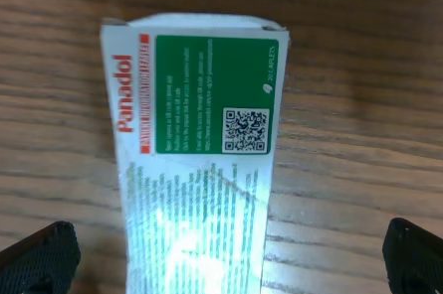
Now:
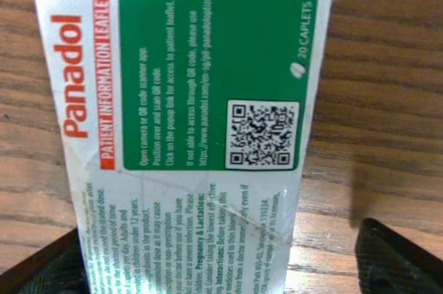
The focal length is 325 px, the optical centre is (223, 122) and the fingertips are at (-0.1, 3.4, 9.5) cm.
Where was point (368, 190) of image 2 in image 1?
[331, 176]
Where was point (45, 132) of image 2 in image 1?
[90, 133]
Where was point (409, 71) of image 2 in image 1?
[355, 87]
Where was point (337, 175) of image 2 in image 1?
[306, 165]
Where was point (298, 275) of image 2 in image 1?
[280, 245]
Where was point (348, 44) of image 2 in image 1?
[311, 69]
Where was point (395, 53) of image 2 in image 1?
[344, 75]
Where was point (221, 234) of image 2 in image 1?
[219, 198]
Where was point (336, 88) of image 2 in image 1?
[304, 100]
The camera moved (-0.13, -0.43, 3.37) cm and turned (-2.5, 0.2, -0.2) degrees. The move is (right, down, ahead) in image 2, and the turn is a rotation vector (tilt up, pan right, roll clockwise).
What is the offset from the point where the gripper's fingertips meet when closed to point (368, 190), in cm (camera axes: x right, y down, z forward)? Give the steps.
Match in image 1: (331, 176)
Lens distortion: small
With the camera's turn undone = (331, 176) rotated by (2.5, -0.2, 0.2) degrees = (329, 162)
Disparity in x = 329 - 368 = -39 px
Pixels from centre = 329 - 223 = 106 px
Depth = (focal length * move right - pixels from centre * move ahead) / disparity = (325 * (-0.13) - 106 * 3.37) / (-39) = (-42.25 - 357.22) / (-39) = -399.47 / (-39) = 10.2 cm
Right of the camera = (x - centre x) * depth / focal length = (368 - 223) * 10.2 / 325 = 4.6 cm
Down from the camera = (y - centre y) * depth / focal length = (190 - 122) * 10.2 / 325 = 2.1 cm
Offset = (right, down, depth) - fingertips = (4.6, 2.1, 10.2) - (-0.1, 3.4, 9.5) = (4.7, -1.3, 0.7) cm
Would closing now pinch that exact spot? maybe
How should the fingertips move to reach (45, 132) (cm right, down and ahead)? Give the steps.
Match in image 1: (90, 133)
Lens distortion: small
With the camera's turn undone = (90, 133) rotated by (2.5, -0.2, 0.2) degrees = (89, 118)
Disparity in x = 89 - 45 = 44 px
Pixels from centre = 89 - 223 = -134 px
Depth = (focal length * move right - pixels from centre * move ahead) / disparity = (325 * (-0.13) - (-134) * 3.37) / 44 = (-42.25 - (-451.58)) / 44 = 409.33 / 44 = 9.3 cm
Right of the camera = (x - centre x) * depth / focal length = (45 - 223) * 9.3 / 325 = -5.1 cm
Down from the camera = (y - centre y) * depth / focal length = (132 - 122) * 9.3 / 325 = 0.3 cm
Offset = (right, down, depth) - fingertips = (-5.1, 0.3, 9.3) - (-0.1, 3.4, 9.5) = (-5.0, -3.1, -0.2) cm
Would closing now pinch that exact spot? no
